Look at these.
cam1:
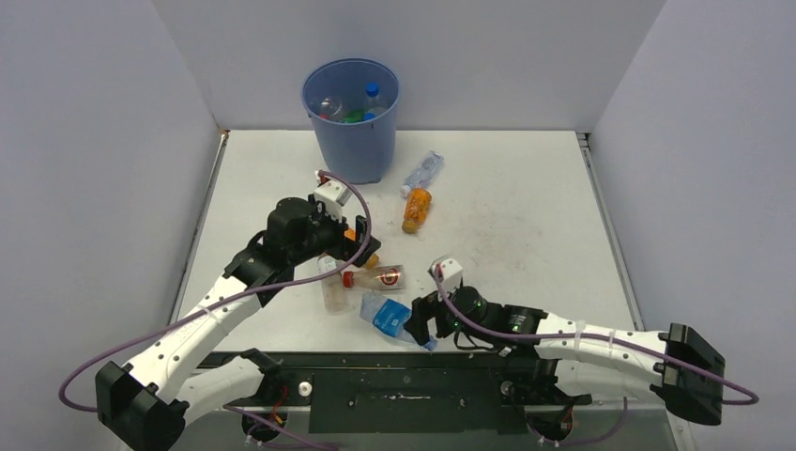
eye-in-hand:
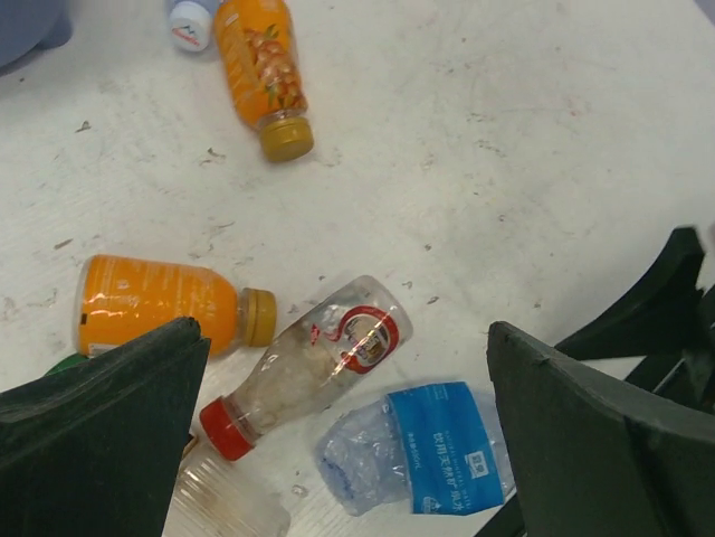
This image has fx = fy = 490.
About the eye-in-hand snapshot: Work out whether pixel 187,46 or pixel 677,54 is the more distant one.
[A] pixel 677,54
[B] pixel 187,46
A
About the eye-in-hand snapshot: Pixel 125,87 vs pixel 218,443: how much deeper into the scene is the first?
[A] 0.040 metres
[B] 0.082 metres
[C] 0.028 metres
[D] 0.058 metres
B
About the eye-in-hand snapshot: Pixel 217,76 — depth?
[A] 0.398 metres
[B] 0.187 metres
A
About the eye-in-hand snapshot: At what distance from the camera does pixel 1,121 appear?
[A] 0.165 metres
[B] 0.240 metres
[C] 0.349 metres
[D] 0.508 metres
C
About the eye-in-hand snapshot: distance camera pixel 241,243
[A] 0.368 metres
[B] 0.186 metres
A
